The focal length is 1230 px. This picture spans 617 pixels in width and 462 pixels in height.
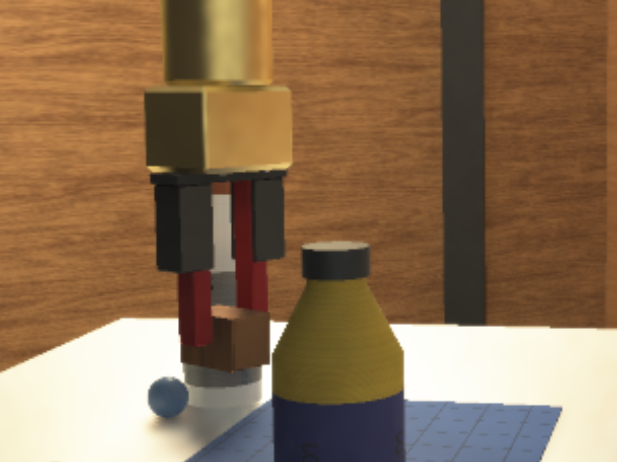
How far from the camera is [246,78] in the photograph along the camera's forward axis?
69.2cm

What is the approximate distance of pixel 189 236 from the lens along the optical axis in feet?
2.29

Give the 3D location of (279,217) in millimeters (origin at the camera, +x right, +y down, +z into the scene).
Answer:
(-17, -8, 746)

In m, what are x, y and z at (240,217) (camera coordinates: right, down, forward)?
(-0.040, -0.008, 0.739)

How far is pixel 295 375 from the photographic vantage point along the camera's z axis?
52.2cm

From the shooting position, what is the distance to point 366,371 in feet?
1.70

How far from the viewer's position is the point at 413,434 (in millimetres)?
797

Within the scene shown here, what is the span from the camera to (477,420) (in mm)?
824

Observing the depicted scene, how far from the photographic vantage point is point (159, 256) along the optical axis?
70.6 cm

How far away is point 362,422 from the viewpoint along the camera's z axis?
0.52m

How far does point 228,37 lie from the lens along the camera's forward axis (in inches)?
27.00
